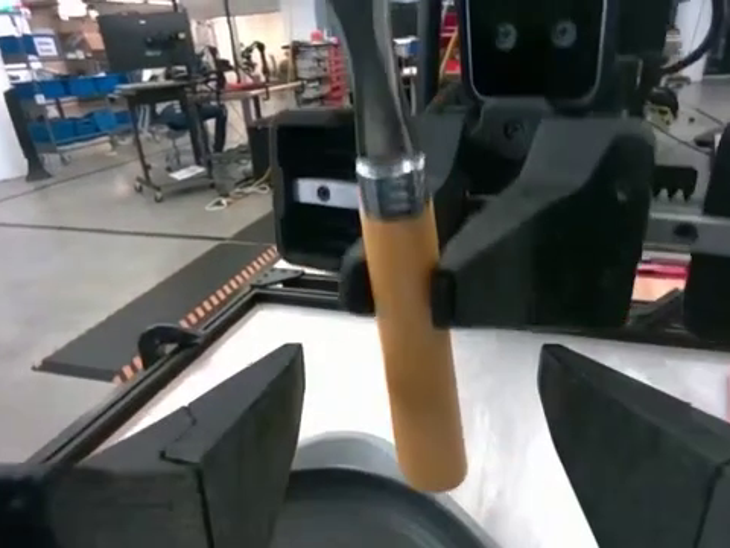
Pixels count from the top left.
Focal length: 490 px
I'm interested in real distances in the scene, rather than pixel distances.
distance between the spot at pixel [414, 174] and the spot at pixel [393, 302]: 0.022 metres
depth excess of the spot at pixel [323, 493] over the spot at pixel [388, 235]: 0.309 metres
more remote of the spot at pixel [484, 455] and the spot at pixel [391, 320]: the spot at pixel [484, 455]
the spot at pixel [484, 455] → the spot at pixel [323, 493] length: 0.169 metres
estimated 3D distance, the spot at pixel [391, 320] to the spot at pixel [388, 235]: 0.015 metres
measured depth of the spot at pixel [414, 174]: 0.084 metres
